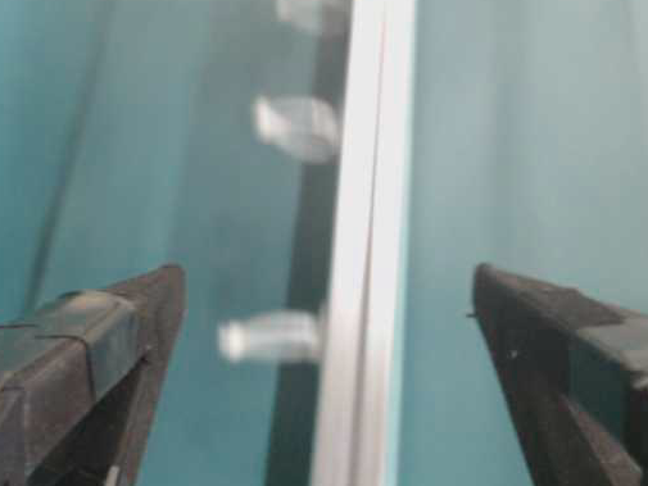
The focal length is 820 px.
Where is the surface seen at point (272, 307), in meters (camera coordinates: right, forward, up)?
(-0.027, 0.429, -0.034)

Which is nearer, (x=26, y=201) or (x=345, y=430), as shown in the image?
(x=345, y=430)

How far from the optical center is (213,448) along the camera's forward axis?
0.391m

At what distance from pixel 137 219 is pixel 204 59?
0.122 m

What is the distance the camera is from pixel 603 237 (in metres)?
0.458

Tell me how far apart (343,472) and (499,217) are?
0.185 m

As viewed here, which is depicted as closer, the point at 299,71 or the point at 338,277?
the point at 338,277

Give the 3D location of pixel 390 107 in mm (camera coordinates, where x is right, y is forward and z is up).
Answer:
(37, 451, 75)

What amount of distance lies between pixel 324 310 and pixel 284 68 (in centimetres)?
16.7

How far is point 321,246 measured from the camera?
1.466ft

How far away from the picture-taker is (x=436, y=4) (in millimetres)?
540

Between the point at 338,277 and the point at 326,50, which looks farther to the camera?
the point at 326,50

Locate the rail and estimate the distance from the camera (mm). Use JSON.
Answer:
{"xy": [374, 198], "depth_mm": 420}

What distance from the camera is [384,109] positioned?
1.476 ft

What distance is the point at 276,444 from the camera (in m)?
0.393

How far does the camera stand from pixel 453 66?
1.691ft

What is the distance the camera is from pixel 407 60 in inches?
18.43

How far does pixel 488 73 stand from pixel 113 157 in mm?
236
